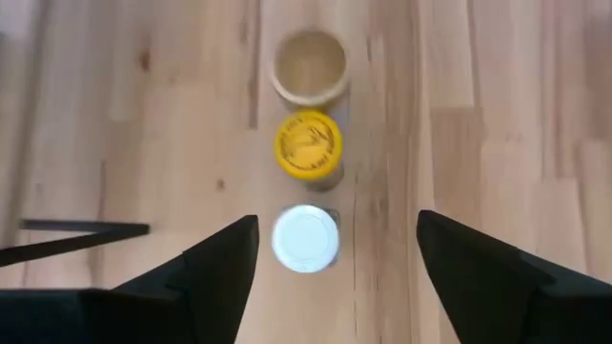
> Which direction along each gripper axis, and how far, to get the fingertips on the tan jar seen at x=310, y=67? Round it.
Move the gripper 1 cm left, 5 cm up and 14 cm forward.
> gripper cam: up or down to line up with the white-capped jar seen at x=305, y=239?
That's a move down.
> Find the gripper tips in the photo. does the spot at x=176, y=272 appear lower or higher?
The spot at x=176, y=272 is lower in the photo.
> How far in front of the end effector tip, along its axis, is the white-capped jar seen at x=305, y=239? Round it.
Approx. 8 cm.
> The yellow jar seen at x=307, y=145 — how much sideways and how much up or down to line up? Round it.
That's 1 cm left and 0 cm up.
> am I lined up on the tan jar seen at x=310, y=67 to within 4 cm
Nope
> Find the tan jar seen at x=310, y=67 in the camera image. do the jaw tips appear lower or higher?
The jaw tips are lower in the camera image.
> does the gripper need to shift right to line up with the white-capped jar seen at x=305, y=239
Nope
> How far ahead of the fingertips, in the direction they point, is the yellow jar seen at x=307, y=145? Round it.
Roughly 11 cm ahead of the tips.
